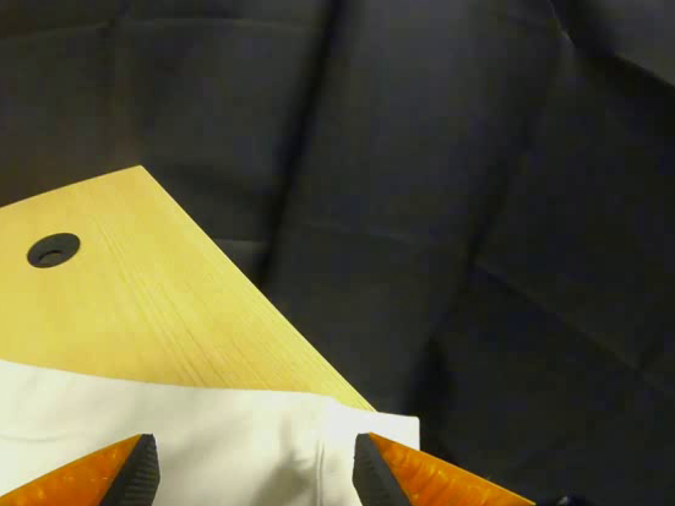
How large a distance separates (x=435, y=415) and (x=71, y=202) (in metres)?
0.651

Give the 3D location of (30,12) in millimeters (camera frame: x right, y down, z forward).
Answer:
(-267, -273, 216)

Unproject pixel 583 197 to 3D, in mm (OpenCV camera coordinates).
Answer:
(288, -74, 385)

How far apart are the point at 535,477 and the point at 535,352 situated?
23.2 centimetres

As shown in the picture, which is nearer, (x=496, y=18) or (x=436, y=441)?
(x=496, y=18)

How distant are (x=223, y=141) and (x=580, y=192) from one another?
44.8 centimetres

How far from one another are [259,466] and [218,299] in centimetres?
14.4

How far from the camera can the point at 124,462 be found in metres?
0.103

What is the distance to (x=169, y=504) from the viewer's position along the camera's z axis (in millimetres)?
142

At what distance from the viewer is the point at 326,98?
1.516ft

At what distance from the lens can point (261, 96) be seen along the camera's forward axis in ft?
1.529

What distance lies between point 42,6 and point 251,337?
40.1cm

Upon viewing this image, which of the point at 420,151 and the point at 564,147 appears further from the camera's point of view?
the point at 420,151

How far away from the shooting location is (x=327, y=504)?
15.9cm

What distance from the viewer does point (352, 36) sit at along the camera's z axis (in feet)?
1.373

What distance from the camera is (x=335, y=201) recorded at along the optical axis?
524 mm

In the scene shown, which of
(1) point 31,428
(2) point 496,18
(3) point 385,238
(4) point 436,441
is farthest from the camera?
(4) point 436,441

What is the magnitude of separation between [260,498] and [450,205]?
43.1 centimetres

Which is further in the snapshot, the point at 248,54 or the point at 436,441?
the point at 436,441

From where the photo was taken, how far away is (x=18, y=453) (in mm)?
137

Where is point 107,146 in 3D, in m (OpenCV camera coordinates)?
(-0.271, -0.154, 0.402)

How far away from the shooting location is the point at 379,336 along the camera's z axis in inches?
24.82

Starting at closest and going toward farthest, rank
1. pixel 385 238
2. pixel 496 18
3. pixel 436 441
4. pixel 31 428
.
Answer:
pixel 31 428, pixel 496 18, pixel 385 238, pixel 436 441
